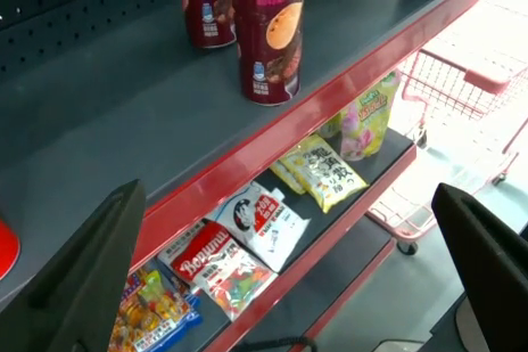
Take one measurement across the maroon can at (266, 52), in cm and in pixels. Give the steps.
Actual size ~ 6.1 cm
Edges: (239, 52), (300, 52)
Size in pixels = 300 - 239 = 61 px
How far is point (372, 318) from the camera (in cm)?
121.3
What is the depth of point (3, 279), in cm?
29.3
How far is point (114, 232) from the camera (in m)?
0.101
